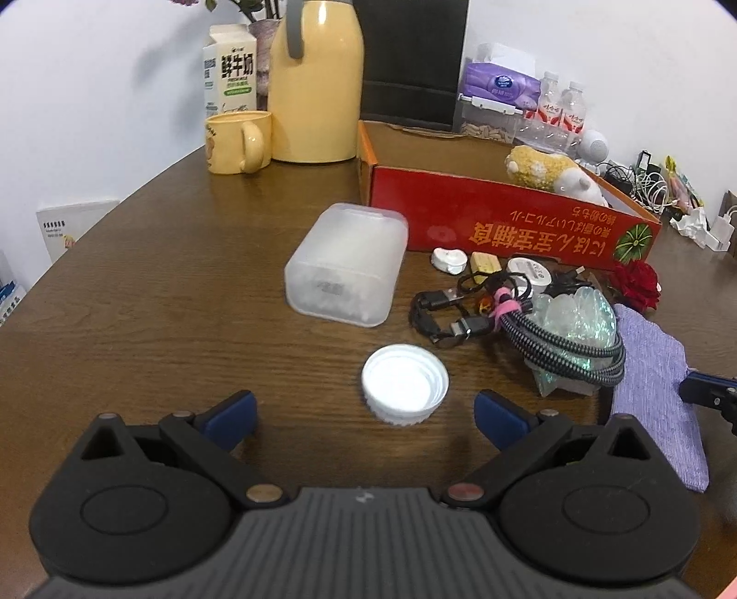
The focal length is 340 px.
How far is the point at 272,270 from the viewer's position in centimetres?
24.9

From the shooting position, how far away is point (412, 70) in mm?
485

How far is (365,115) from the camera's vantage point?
54.0 cm

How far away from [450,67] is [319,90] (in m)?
0.252

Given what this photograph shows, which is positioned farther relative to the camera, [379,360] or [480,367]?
[480,367]

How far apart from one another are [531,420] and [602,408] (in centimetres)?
12.2

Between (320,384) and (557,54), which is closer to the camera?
(320,384)

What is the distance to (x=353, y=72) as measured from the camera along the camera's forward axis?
40.2cm

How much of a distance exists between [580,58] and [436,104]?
40.5cm

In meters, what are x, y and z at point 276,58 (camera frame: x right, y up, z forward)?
(-0.123, 0.342, 0.367)

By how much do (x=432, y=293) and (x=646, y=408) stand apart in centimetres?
16.6

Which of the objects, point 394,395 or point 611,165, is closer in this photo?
point 394,395

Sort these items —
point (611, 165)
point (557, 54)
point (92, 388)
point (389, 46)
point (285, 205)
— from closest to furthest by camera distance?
point (92, 388) → point (285, 205) → point (389, 46) → point (557, 54) → point (611, 165)

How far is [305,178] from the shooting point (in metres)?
0.410

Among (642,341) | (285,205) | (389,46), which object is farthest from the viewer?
(389,46)

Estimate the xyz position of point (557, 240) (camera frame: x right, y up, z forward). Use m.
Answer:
(0.176, 0.063, 0.279)

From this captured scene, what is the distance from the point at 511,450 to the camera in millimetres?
75

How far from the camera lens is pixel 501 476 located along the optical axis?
0.065 m

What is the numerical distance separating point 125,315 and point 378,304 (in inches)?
6.90

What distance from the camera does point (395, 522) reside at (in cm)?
5.2

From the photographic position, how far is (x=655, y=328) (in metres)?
0.207

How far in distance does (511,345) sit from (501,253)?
112mm

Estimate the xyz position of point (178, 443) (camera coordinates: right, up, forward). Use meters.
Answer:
(-0.048, -0.034, 0.074)
